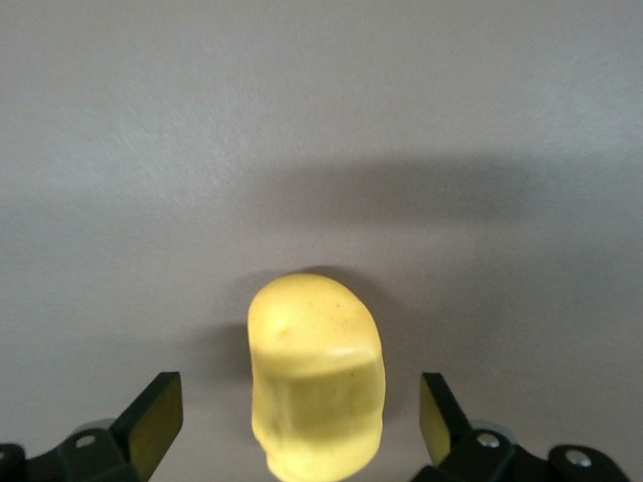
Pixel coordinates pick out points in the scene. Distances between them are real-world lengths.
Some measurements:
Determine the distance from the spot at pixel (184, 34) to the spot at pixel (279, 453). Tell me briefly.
Somewhere around 0.17 m.
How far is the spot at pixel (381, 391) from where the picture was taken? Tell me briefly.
About 0.16 m.
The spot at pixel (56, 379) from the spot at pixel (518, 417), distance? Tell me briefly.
Roughly 0.23 m.
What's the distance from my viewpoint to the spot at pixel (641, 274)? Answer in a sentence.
The camera is 0.19 m from the spot at pixel (641, 274).
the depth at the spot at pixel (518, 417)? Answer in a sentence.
I'd say 0.20 m.
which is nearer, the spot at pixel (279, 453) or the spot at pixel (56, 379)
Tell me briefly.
Closer: the spot at pixel (279, 453)
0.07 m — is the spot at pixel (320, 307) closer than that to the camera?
Nope.
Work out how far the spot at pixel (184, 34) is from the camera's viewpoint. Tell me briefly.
0.17 m.
